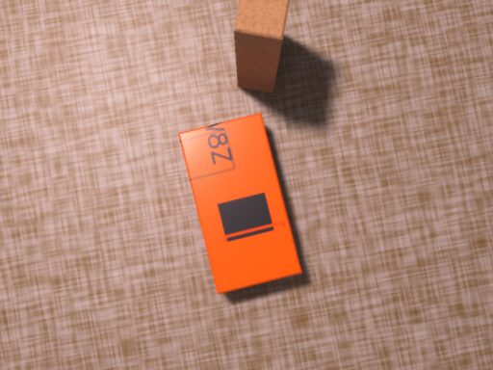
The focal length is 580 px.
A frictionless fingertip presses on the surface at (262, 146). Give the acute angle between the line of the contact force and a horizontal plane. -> 89°
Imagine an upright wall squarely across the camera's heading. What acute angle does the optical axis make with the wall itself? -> 4°
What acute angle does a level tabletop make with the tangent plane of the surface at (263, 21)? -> 0°
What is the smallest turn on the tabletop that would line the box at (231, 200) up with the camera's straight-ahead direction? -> 12°
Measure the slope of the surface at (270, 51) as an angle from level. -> 90°
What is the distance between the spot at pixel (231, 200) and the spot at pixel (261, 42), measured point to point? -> 3 inches
